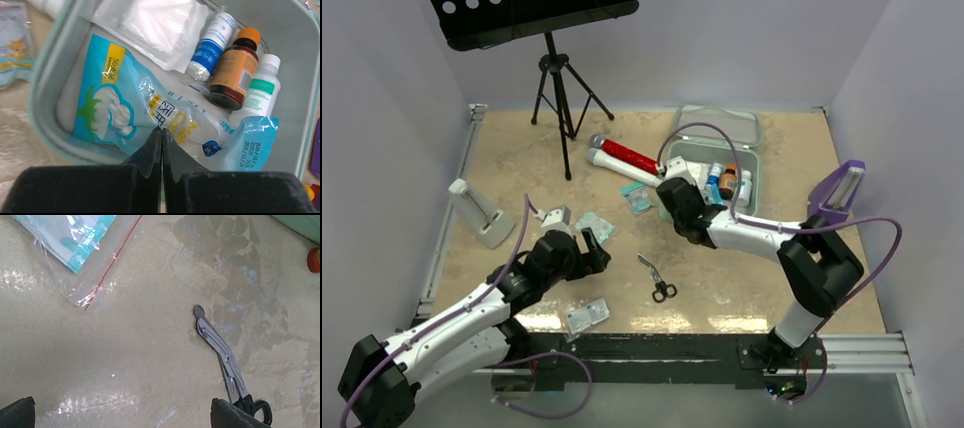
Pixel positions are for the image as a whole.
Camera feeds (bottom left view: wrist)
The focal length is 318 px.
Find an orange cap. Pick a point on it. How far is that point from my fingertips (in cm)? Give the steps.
Where the fingertips would meet: pixel (121, 405), depth ≈ 14.8 cm
Orange cap: pixel (317, 258), depth ≈ 32.1 cm
Forward = object depth − fingertip depth = 32.1 − 14.8 = 17.3 cm
Right of the fingertips ≈ 19.1 cm
Down from the fingertips ≈ -12.1 cm
Total distance = √(forward² + right² + down²) = √(17.3² + 19.1² + (-12.1)²) = 28.5 cm
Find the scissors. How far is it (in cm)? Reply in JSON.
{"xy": [228, 368], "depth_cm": 27.8}
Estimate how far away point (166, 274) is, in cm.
24.2
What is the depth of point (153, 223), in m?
0.233
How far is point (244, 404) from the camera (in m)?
0.290
